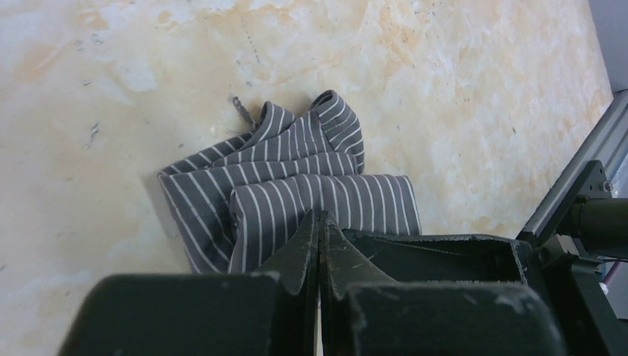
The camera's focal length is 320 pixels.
Prompt: how far past the spot at pixel [225, 19] is the spot at pixel [417, 80], depth-wise
(Unit: centimetres)
Response: 7.6 cm

Prompt: So which is further, the spot at pixel [88, 271] or the spot at pixel [342, 132]?
Response: The spot at pixel [342, 132]

Prompt: Please report the distance between the lens and the spot at pixel [195, 68]. (Unit: centimetres)
Response: 15.3 cm

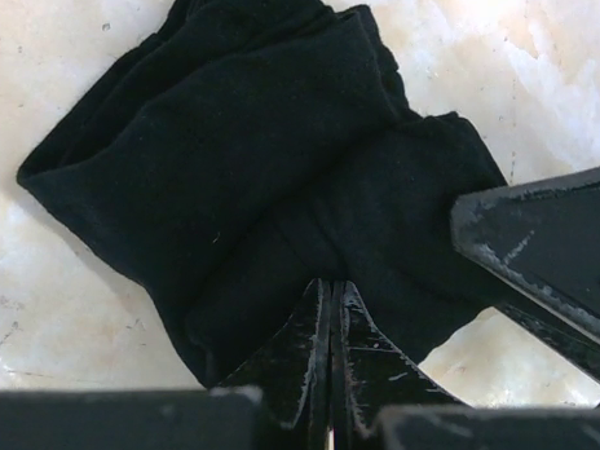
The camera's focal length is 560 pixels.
Prompt: Please report the distance between the lens and the spot at pixel [432, 212]. (Unit: centimetres)
Response: 14.3 cm

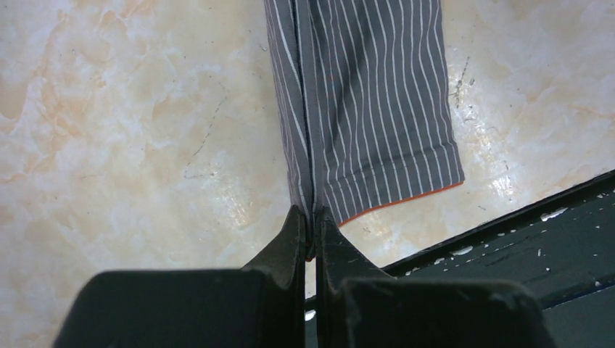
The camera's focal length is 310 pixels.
Prompt: Please report the distance between the lens and the spot at pixel [159, 81]. (Unit: centimetres)
Response: 22.3 cm

